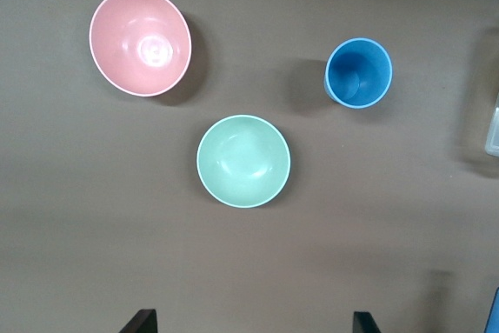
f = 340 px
1. By how much, and which way, is the blue cup off to the side of the gripper? Tell me briefly.
Estimate: 13.3 cm to the right.
2. By how much, and which way, is the green bowl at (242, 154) off to the side of the gripper? Tell me briefly.
Estimate: 4.6 cm to the left.
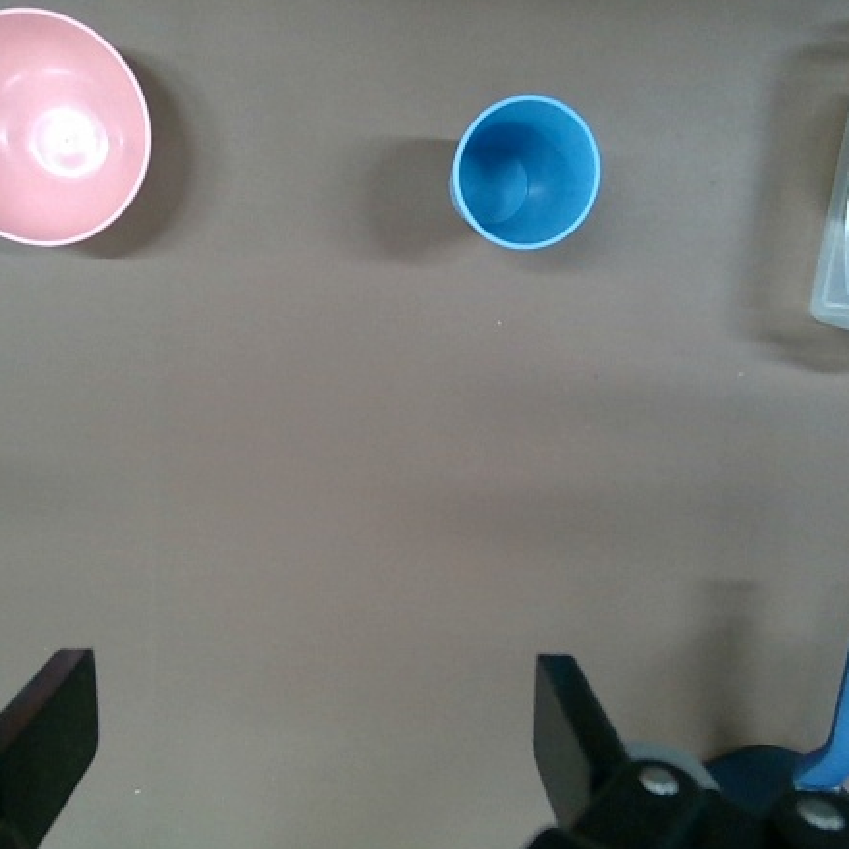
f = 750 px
3. By how much, and which way, is the pink bowl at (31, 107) off to the side of the gripper? Tell me briefly.
Estimate: 20.5 cm to the left.
4. By how much, and which way, is the blue cup off to the side of the gripper? Tell me briefly.
Estimate: 11.9 cm to the right.
